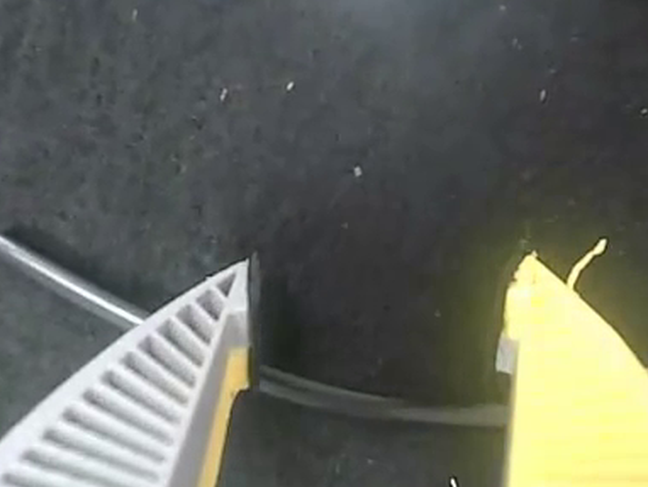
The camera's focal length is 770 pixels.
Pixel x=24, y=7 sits 11.6 cm from the camera.
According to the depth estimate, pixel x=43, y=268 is 12.2 cm from the camera.
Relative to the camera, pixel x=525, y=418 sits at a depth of 9.2 cm.
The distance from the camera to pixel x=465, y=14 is 12.2 cm.
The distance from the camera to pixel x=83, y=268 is 12.3 cm.
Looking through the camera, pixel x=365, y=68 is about 12.1 cm away.
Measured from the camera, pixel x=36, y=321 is 12.3 cm away.
